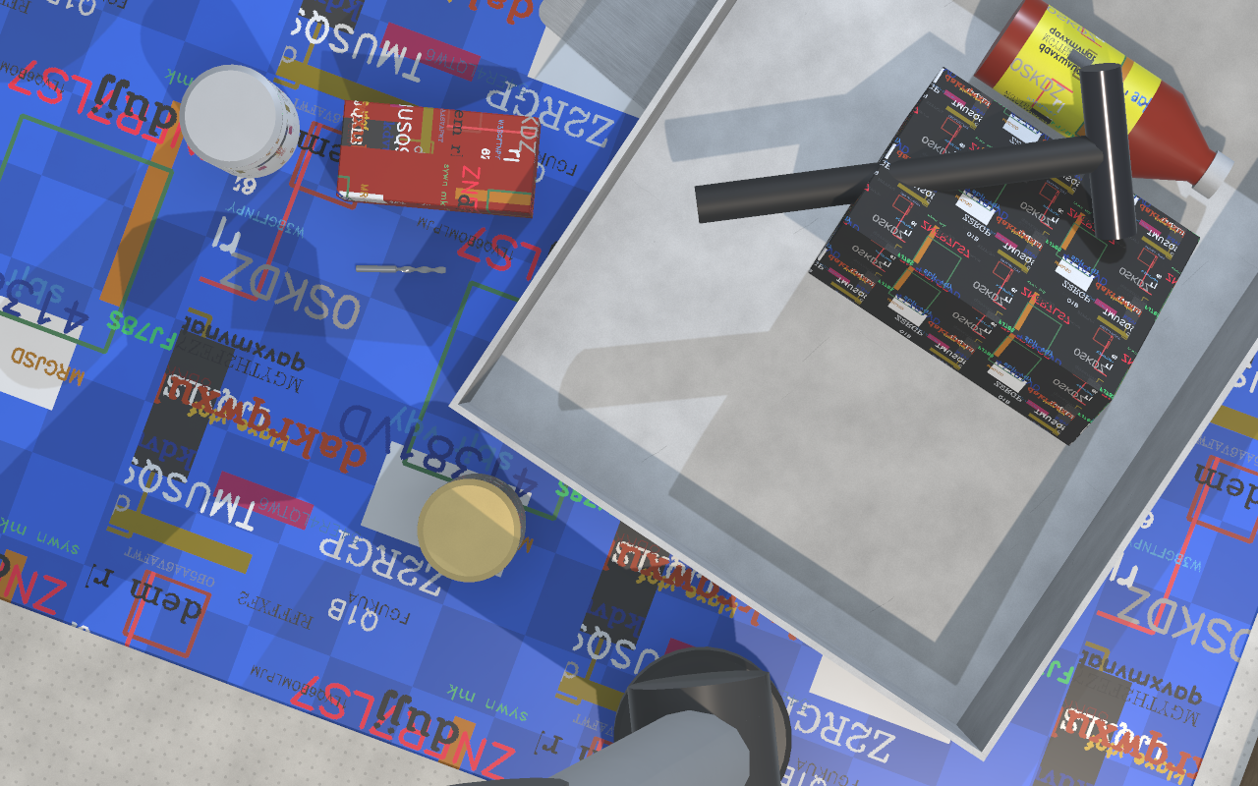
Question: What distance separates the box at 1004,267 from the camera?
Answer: approximately 7.2 feet

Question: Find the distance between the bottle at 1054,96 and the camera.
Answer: approximately 7.4 feet

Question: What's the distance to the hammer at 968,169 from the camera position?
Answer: approximately 7.2 feet

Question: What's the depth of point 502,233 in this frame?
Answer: approximately 7.6 feet

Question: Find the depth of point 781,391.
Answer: approximately 7.6 feet

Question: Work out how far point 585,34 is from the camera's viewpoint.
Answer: approximately 7.6 feet

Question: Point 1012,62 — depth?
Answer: approximately 7.4 feet

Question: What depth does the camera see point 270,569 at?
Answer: approximately 7.6 feet

